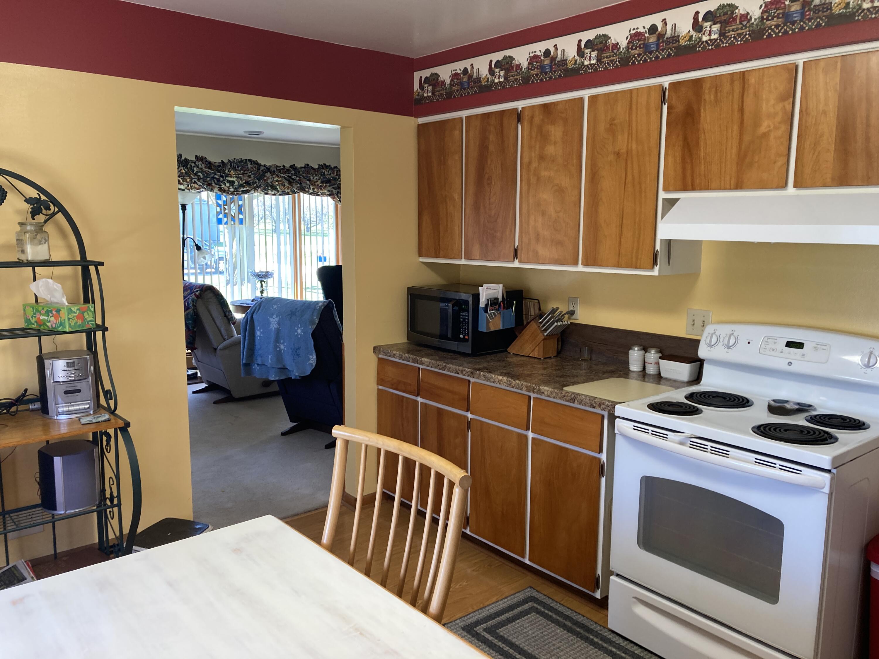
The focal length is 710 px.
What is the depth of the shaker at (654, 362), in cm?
318.6
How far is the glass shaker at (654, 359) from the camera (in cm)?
318.6
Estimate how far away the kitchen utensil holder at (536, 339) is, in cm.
363.9
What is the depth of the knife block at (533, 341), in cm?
363.9
